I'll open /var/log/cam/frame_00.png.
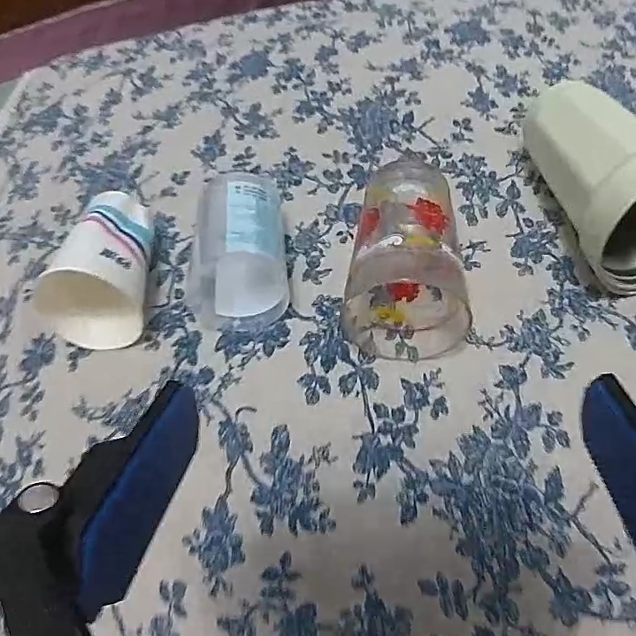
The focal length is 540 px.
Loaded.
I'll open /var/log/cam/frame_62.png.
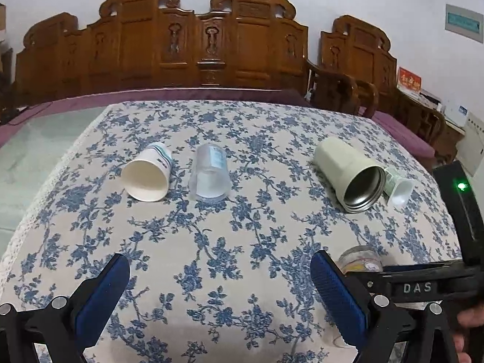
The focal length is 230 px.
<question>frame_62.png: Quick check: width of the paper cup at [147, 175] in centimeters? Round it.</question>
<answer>9</answer>
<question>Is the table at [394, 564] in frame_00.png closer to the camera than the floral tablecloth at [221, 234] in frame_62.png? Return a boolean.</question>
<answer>true</answer>
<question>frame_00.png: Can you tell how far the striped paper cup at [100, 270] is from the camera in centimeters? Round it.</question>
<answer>27</answer>
